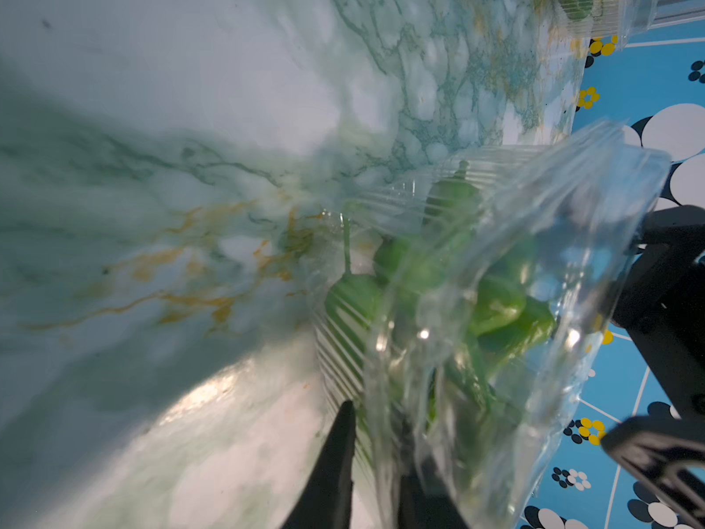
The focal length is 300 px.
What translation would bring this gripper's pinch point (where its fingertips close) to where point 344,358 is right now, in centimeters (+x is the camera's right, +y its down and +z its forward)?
(-0.8, -1.6, 0.4)

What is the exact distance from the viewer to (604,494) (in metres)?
0.546

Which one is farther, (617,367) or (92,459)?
(617,367)

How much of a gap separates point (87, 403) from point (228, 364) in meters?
0.032

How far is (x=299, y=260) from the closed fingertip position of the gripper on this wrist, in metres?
0.054

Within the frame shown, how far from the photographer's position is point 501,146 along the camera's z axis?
22.9cm

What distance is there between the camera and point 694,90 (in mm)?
394

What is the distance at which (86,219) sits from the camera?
0.211ft

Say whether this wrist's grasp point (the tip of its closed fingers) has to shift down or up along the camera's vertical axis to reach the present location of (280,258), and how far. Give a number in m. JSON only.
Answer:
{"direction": "up", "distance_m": 0.048}

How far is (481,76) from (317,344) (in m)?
0.184

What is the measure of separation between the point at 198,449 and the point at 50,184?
0.077 m

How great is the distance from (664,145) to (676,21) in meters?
0.166

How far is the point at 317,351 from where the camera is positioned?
124 millimetres

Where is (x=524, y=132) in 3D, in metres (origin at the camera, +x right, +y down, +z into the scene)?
(0.167, -0.120, 0.273)

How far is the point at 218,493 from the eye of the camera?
10.5 cm

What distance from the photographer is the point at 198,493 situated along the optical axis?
3.91 inches

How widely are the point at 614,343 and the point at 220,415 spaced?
0.654 m

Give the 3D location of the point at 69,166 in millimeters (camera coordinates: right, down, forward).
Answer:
(-56, -18, 61)

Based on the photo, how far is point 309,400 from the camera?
0.129 m

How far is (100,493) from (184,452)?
1.9 centimetres

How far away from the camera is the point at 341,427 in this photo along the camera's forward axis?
8.2 cm

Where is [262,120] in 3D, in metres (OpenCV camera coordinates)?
(-0.026, -0.040, 0.086)

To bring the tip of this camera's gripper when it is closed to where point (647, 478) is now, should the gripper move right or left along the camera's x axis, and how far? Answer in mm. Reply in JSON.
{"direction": "right", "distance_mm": 77}

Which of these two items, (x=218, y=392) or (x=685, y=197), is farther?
(x=685, y=197)

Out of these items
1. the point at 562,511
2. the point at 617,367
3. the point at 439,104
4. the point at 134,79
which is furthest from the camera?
the point at 562,511

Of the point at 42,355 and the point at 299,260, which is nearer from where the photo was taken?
the point at 42,355

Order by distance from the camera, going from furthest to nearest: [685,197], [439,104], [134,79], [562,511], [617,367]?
[562,511]
[617,367]
[685,197]
[439,104]
[134,79]
